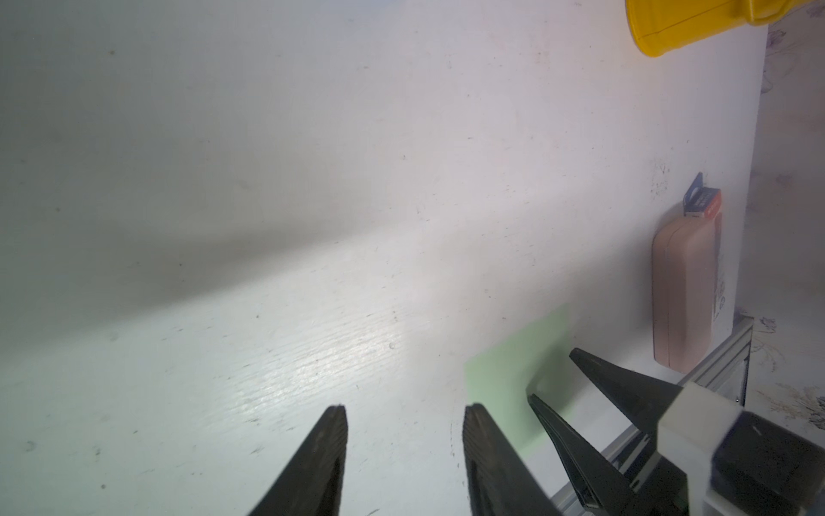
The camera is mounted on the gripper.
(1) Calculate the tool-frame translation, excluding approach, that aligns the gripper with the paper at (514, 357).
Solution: 86 millimetres right and 88 millimetres down.
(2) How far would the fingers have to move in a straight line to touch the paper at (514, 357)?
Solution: About 166 millimetres.
